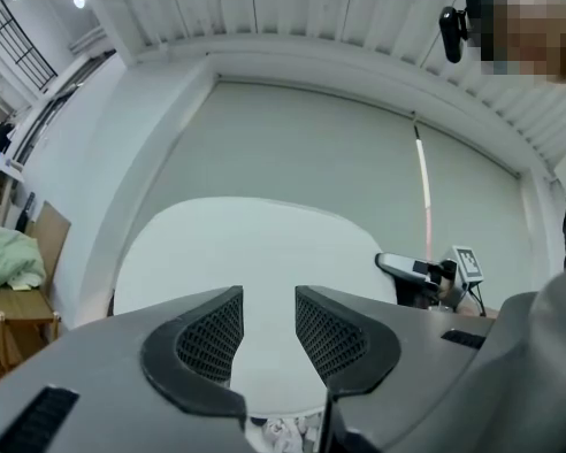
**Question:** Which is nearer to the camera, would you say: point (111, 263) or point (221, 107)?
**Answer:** point (111, 263)

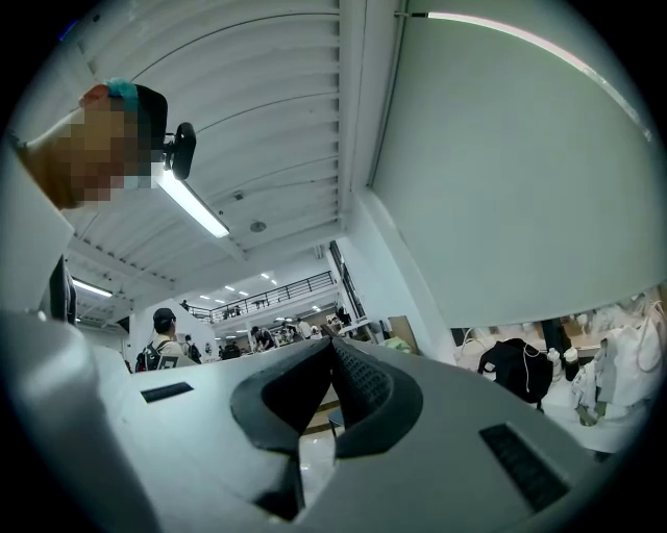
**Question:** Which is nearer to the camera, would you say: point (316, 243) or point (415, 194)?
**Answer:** point (415, 194)

